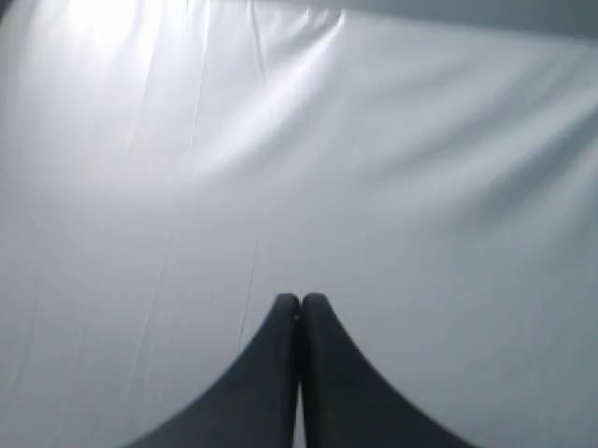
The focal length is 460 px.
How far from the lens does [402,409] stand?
69mm

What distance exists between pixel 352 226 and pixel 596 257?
0.20 meters

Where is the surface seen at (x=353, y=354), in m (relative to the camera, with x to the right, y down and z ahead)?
(0.011, 0.028, 0.087)

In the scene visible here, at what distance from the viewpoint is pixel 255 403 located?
2.73 inches

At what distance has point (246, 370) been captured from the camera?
80 millimetres

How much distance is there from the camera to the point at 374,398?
7.2 centimetres

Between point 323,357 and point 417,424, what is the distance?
0.02m

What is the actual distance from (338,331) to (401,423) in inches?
1.26

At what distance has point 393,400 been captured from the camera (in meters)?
0.07

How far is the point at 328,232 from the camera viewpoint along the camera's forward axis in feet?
1.27

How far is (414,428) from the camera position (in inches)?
2.48

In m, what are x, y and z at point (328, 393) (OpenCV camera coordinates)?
(0.005, 0.030, 0.073)

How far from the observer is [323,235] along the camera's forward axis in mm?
386

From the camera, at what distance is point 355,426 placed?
63mm

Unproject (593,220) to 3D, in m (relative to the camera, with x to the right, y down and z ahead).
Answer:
(0.250, 0.015, 0.392)

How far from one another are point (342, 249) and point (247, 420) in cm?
31.9
